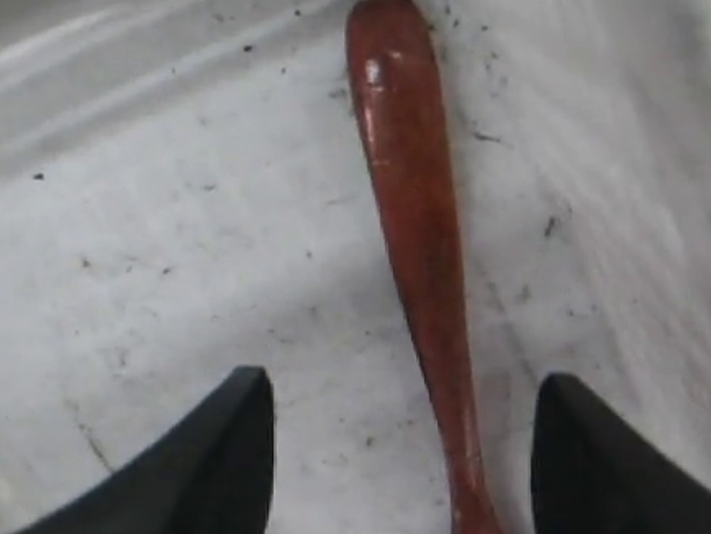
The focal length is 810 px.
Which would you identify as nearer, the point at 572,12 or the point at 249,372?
the point at 249,372

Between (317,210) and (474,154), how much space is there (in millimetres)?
33

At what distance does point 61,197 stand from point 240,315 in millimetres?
42

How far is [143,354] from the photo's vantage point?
0.570ft

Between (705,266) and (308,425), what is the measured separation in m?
0.090

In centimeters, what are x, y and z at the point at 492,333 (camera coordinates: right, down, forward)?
(2.9, 1.4, 17.0)

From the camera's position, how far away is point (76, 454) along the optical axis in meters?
0.185

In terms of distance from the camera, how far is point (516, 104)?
0.149 metres

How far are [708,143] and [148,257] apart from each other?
0.366 feet

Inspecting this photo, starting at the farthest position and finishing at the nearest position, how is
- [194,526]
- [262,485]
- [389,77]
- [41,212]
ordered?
[41,212]
[389,77]
[262,485]
[194,526]

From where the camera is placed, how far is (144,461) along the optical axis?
0.297 feet

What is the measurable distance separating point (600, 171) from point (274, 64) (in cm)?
6.5

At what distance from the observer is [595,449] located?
91mm

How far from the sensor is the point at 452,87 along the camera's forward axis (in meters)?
0.148

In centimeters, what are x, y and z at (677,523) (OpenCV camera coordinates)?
(3.0, 2.4, 7.6)

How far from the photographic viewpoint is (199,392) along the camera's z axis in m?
0.177

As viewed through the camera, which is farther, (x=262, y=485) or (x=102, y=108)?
(x=102, y=108)

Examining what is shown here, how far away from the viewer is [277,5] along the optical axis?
0.142 m

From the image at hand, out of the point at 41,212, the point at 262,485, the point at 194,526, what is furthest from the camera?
the point at 41,212

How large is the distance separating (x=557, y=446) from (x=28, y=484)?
5.18 inches

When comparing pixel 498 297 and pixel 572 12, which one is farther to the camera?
pixel 498 297

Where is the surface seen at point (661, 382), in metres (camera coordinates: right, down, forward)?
(0.066, 0.025, 0.174)

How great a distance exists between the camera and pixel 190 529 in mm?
77
